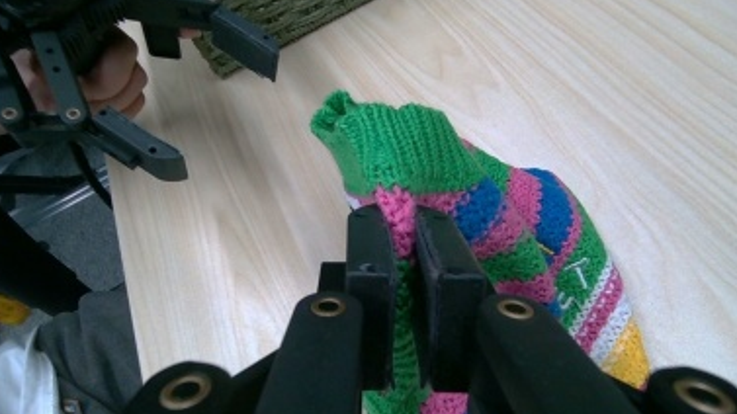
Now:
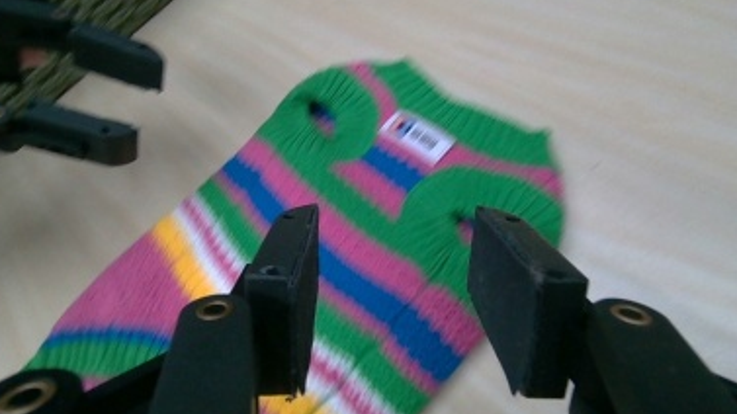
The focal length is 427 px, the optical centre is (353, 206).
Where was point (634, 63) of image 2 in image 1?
out of view
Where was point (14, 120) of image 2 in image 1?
moved
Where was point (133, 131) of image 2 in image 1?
moved
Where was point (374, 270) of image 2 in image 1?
out of view
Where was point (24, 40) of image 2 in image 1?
moved
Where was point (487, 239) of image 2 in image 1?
on the gripper
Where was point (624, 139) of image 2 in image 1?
out of view
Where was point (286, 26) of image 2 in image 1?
out of view
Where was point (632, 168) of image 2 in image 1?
out of view
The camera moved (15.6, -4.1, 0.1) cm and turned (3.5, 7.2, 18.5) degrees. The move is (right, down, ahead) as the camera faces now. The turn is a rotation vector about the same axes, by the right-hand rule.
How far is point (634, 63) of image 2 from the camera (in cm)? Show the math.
In image 1: out of view, so can't triangulate
Depth by eye ≈ 19.7 cm
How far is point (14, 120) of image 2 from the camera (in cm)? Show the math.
In image 1: it moved, so can't triangulate
Depth by eye ≈ 16.6 cm
